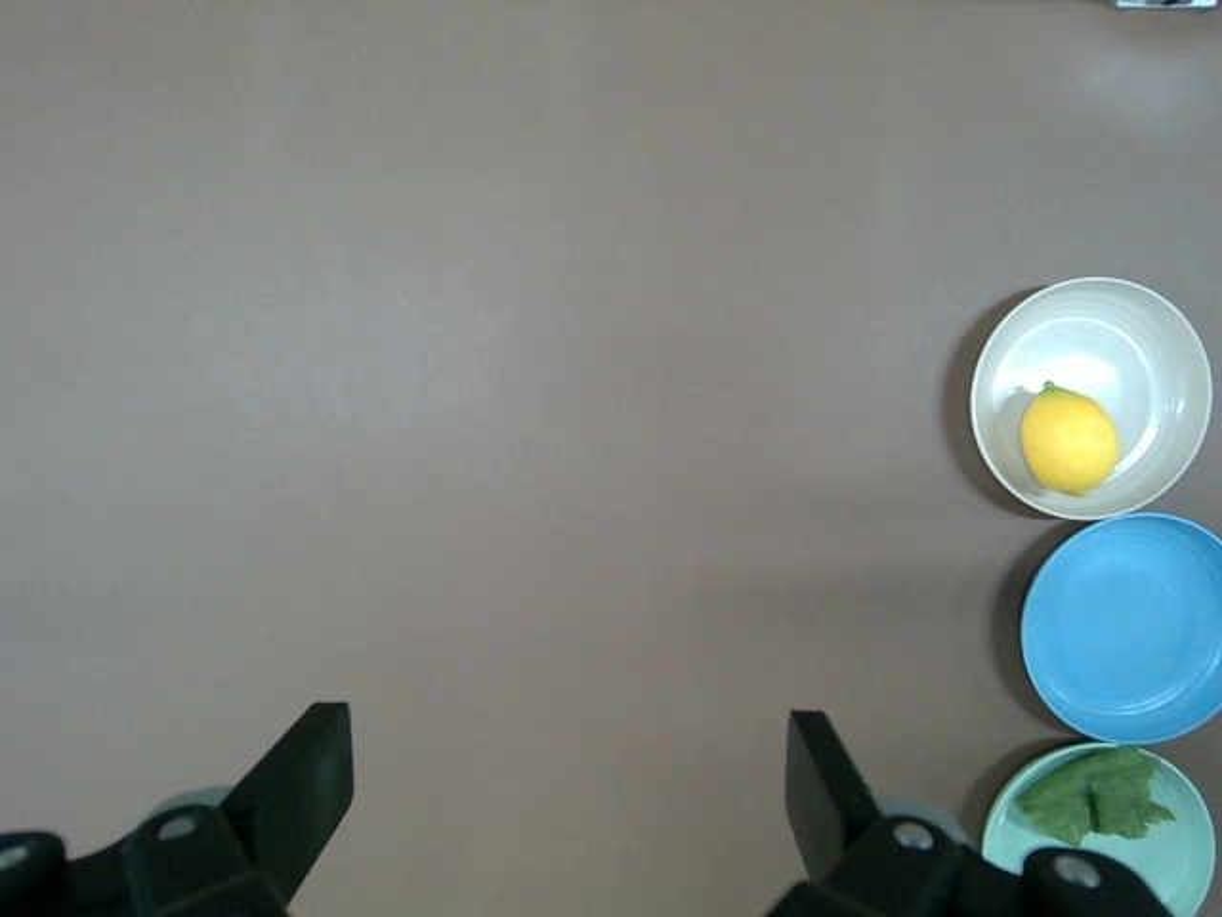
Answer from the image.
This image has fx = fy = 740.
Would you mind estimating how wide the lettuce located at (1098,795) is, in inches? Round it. The lettuce located at (1098,795): about 3 in.
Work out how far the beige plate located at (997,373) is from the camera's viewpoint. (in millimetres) It's about 614 mm away.
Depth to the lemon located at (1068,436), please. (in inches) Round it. Its depth is about 22 in.
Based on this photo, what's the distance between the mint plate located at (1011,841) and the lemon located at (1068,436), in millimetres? Roughly 360 mm.
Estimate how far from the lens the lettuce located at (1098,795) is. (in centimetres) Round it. That's 63 cm.
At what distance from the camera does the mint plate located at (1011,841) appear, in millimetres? Approximately 643 mm.
